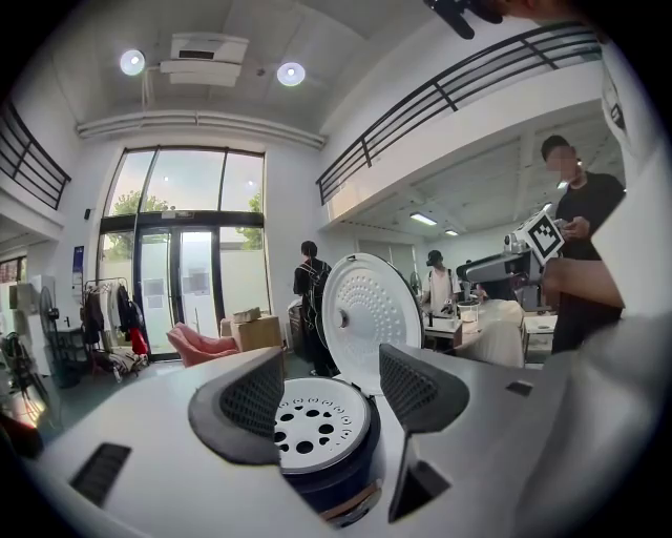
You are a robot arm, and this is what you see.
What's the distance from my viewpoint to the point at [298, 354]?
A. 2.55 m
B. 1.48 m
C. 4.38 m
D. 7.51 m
A
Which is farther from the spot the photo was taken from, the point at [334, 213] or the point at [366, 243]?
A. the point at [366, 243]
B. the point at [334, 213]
A
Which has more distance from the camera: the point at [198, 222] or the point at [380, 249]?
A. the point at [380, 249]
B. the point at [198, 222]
A
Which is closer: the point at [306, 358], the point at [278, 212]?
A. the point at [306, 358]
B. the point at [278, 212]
A
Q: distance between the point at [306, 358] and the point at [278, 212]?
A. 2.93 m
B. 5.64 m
A
